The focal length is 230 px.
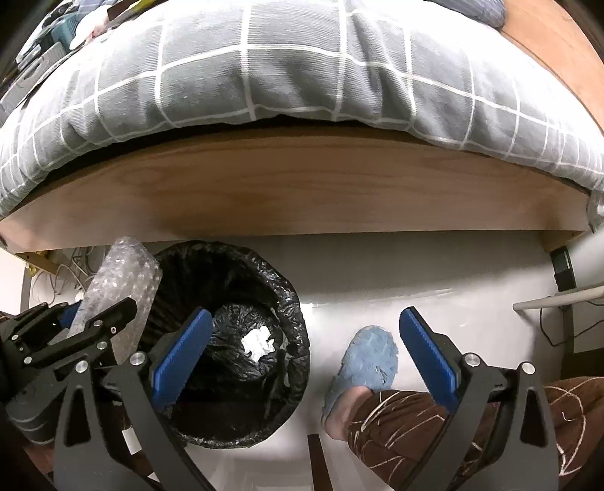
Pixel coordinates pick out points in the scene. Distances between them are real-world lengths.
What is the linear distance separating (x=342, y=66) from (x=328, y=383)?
21.30 inches

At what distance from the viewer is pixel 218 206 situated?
0.729 ft

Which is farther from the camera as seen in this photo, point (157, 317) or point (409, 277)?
point (409, 277)

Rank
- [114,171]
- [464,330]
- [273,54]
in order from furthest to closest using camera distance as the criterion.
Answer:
[464,330], [114,171], [273,54]

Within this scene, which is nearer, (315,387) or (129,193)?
(129,193)

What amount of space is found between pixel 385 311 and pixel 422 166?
1.352 feet

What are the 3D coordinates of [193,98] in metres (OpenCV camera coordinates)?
(-0.058, -0.075, 0.090)

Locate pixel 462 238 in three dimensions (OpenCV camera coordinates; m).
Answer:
(0.467, -0.023, 0.593)

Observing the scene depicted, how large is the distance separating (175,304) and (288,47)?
1.319ft

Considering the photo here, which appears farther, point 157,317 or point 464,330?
point 464,330

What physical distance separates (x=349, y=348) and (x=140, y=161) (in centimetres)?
48.5

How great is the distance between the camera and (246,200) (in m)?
0.219

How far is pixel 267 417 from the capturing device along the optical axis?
0.742 feet

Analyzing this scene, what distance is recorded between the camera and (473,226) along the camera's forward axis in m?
0.301

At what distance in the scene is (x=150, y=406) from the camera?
1.70 inches

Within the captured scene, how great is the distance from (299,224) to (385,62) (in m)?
0.203

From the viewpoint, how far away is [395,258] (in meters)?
0.565

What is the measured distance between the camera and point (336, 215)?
25.9 cm

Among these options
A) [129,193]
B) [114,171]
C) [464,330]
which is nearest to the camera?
[114,171]

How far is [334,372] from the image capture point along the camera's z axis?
46.4cm

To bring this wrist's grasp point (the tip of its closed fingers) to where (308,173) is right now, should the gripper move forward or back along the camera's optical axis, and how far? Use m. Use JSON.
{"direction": "forward", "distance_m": 0.059}

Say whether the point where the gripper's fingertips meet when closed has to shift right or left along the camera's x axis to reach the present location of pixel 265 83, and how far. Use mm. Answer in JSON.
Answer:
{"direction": "left", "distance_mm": 22}

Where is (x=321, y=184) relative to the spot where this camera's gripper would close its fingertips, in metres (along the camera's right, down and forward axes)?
(0.011, -0.092, 0.074)

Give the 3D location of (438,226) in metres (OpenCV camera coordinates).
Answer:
(0.186, -0.028, 0.296)

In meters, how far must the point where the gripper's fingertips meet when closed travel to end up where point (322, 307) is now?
0.400

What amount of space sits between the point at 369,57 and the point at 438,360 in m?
0.141

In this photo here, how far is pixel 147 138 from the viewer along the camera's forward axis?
141 mm
